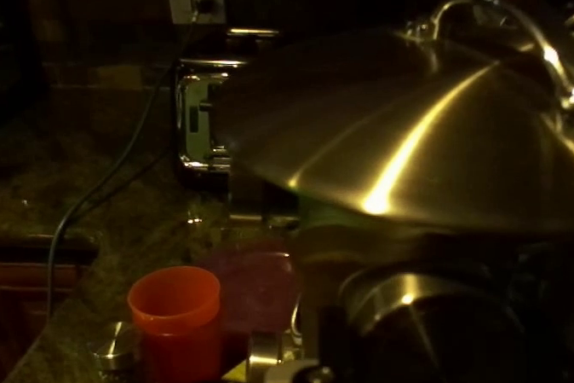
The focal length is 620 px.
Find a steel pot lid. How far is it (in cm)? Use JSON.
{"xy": [413, 127], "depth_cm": 16.6}
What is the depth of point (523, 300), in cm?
15.8
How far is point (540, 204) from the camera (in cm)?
14.0
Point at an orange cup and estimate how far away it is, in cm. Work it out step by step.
Pixel: (175, 293)
Endpoints: (142, 341), (219, 320)
Size in the image = sqrt((219 - 142)**2 + (341 - 320)**2) = 80 px
Real size ~ 6.5 cm
Depth = focal length * real size / size in the image = 620 * 6.5 / 80 = 50.4 cm
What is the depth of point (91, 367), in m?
0.605
